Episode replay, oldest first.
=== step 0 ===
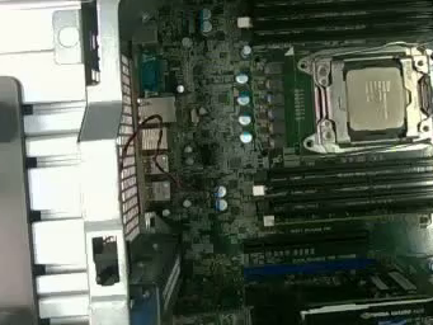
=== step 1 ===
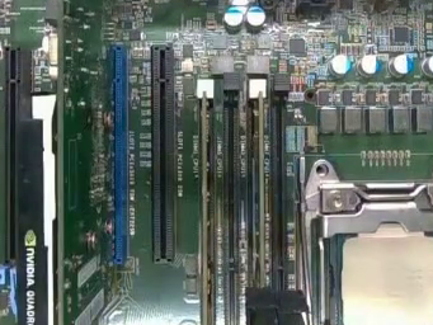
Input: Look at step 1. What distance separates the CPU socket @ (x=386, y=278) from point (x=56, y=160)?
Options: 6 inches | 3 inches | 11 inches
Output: 6 inches
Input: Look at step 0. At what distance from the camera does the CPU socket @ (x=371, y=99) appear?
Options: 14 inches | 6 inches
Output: 14 inches
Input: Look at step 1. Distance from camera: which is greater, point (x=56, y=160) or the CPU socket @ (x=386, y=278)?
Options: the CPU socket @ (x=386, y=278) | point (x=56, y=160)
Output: the CPU socket @ (x=386, y=278)
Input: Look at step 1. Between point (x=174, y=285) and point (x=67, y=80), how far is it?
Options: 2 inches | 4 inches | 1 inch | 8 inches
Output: 4 inches
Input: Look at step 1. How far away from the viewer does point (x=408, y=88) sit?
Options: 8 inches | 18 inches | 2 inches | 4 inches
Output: 8 inches
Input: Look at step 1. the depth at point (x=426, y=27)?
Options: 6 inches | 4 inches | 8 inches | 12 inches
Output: 8 inches
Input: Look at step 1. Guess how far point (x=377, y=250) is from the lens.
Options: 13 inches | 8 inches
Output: 8 inches
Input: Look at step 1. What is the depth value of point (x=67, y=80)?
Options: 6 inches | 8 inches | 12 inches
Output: 6 inches
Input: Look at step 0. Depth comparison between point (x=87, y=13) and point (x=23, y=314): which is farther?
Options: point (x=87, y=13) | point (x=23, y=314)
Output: point (x=23, y=314)
